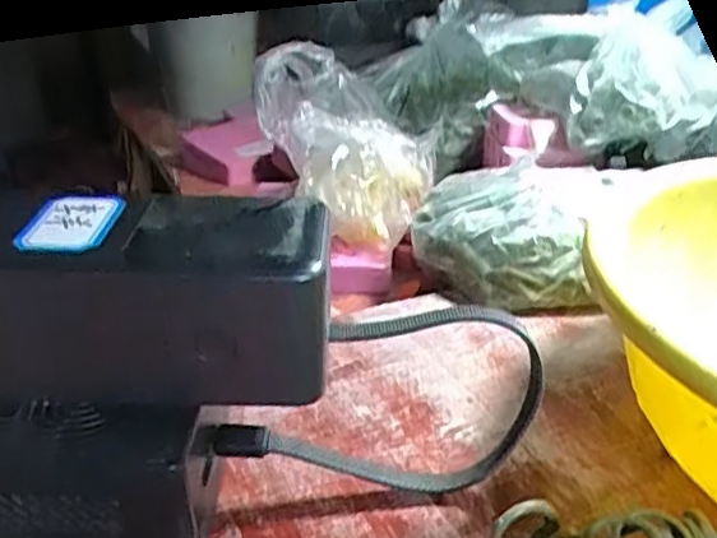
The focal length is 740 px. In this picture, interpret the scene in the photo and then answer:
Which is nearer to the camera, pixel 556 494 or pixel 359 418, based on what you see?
pixel 556 494

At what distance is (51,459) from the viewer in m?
0.214

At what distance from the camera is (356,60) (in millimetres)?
659

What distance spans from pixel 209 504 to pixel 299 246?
0.104m

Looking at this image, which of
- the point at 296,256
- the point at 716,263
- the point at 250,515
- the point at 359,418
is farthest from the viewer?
the point at 716,263

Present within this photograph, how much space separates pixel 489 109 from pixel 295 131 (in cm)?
18.7

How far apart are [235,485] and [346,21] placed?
49.9 centimetres

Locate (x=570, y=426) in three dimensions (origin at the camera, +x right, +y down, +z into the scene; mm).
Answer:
(85, 63, 294)

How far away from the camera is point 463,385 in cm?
31.6

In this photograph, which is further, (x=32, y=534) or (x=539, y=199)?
(x=539, y=199)

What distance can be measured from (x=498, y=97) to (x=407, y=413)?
1.054ft

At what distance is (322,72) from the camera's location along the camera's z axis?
1.424 ft

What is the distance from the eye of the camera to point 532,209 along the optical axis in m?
0.374

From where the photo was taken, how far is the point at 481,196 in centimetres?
39.4

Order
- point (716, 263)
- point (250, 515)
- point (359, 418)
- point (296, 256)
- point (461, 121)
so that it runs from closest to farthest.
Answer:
1. point (296, 256)
2. point (250, 515)
3. point (359, 418)
4. point (716, 263)
5. point (461, 121)

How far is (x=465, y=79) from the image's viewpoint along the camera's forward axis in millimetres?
557

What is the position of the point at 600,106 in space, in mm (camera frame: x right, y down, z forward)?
(144, -97, 439)

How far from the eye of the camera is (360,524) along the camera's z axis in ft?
0.815

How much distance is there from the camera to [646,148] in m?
0.443

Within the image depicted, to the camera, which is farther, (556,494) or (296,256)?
(556,494)

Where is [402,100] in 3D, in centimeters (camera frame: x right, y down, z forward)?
(3.4, -13.2, 57.5)

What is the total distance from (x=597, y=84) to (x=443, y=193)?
12.1cm

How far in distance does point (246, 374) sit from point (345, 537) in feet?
0.238
